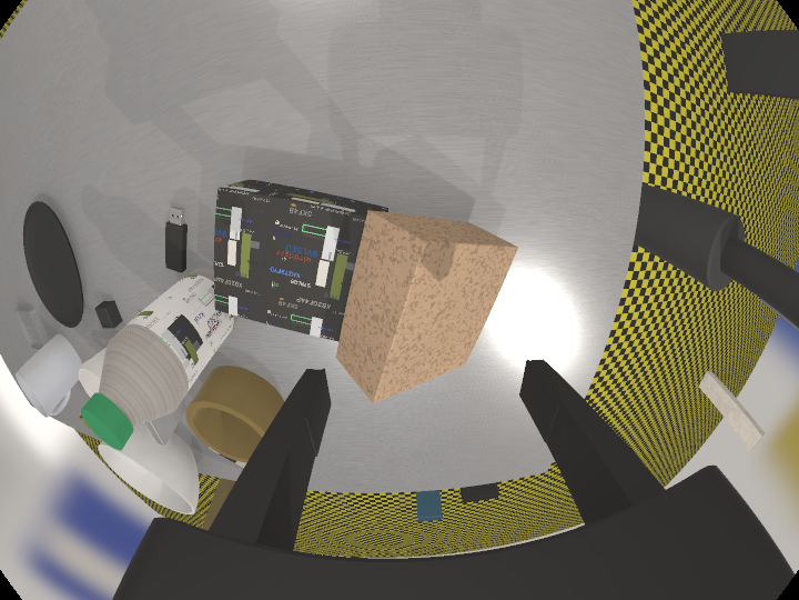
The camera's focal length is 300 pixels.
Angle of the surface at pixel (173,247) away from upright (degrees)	90
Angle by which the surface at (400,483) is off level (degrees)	0
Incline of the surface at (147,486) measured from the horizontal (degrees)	81
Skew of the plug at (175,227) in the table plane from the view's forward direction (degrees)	21
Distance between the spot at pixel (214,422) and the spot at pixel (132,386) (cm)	17.7
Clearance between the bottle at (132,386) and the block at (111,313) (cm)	10.9
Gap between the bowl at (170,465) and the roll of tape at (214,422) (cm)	10.2
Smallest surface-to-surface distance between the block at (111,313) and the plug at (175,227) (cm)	10.8
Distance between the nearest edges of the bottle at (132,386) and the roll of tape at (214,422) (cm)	4.0
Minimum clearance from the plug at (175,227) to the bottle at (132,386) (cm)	0.4
